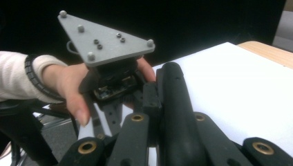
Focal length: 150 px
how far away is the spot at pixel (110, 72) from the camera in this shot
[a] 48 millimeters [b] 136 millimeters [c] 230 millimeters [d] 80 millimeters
b
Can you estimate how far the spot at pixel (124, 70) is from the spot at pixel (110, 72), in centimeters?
1.4 centimeters
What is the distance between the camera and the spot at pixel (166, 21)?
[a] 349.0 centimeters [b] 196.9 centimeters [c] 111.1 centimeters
c
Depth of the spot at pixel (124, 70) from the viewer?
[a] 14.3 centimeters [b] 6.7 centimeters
a
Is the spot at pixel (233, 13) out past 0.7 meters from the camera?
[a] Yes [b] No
a
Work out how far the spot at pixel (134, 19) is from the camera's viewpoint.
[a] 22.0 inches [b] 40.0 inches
b
